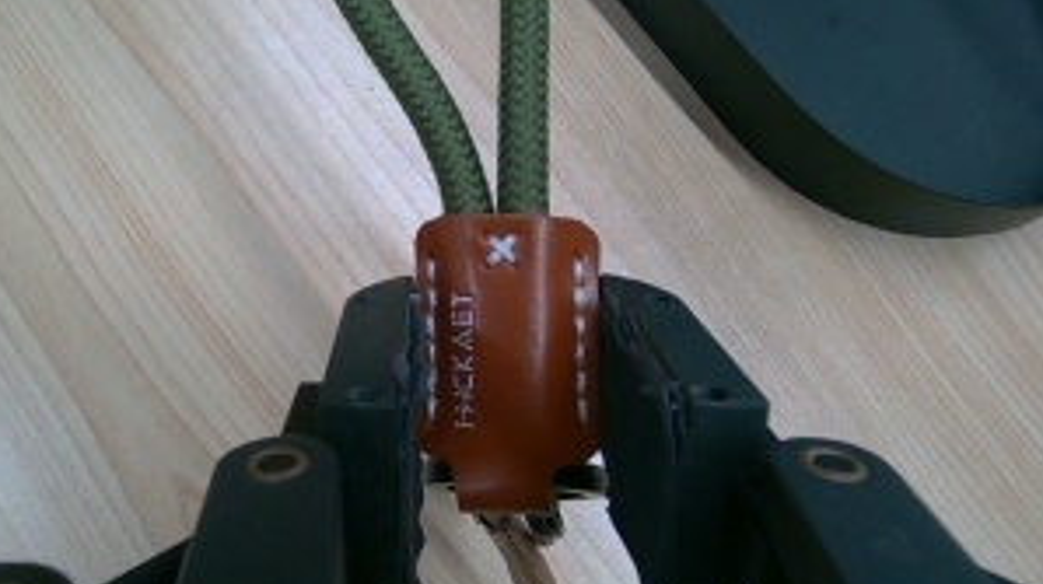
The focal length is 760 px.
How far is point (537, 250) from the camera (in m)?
0.09
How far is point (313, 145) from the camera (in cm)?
21.7
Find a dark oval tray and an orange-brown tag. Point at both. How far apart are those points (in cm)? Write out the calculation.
Dark oval tray: pixel (922, 26), depth ≈ 23.4 cm
Orange-brown tag: pixel (509, 267), depth ≈ 9.3 cm
Difference across the image ≈ 16.2 cm
Depth difference = 23.4 - 9.3 = 14.1 cm
Distance = √(difference across the image² + depth difference²) = √(16.2² + 14.1²) = 21.5 cm
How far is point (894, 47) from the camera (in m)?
0.23
